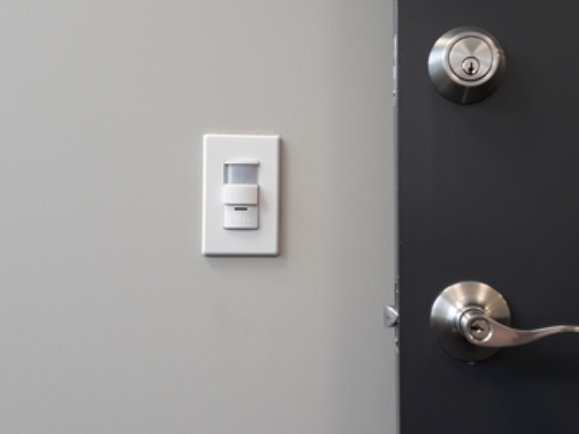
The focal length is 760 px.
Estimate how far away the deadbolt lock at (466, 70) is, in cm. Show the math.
Edges: (427, 65), (506, 65)
Physical size ≈ 6.4 cm
Size in pixels = 506 - 427 = 79 px
Depth = focal length × physical size / size in pixels = 760 × 6.4 / 79 = 61.6 cm
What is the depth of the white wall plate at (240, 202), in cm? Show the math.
Edges: (241, 134), (240, 255)
Physical size ≈ 11.8 cm
Size in pixels = √((241 - 240)² + (255 - 134)²) = 121 px
Depth = focal length × physical size / size in pixels = 760 × 11.8 / 121 = 74.1 cm
